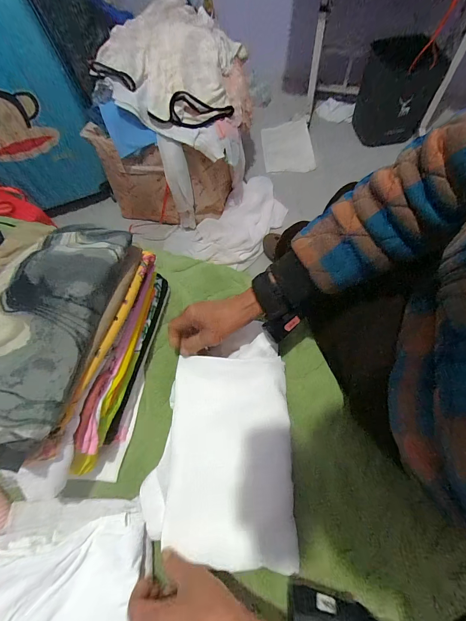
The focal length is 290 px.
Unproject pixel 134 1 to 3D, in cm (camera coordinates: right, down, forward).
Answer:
(-36.7, -115.8, 109.3)

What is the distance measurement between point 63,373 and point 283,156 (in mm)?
1303

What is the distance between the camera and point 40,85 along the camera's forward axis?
30.54 inches

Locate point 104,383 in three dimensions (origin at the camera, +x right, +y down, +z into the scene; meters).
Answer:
(-0.157, 0.090, 0.361)

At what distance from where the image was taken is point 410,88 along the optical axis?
1.04m

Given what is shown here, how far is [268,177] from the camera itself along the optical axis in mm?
1150

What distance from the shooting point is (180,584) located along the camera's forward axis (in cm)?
29.3

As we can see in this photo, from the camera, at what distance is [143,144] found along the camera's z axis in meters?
0.81

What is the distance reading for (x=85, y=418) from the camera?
1.095ft

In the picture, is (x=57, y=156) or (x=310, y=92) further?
(x=310, y=92)

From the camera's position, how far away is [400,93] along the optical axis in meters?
1.06

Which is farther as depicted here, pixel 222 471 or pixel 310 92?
pixel 310 92

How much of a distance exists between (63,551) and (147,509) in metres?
0.09

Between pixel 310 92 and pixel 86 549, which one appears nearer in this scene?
pixel 86 549

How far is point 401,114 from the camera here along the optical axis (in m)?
1.12

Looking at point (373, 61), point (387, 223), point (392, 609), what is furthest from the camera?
point (373, 61)

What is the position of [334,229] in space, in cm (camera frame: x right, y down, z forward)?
(10.9, -8.7, 31.1)

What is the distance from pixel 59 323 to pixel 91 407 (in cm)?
10.8

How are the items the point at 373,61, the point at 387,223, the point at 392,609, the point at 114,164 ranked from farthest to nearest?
the point at 373,61
the point at 114,164
the point at 392,609
the point at 387,223

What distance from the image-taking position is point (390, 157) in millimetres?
1252

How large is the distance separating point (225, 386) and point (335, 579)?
0.25 meters

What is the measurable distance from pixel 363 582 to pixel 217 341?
0.33 meters

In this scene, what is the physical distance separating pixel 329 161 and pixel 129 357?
1.24 metres
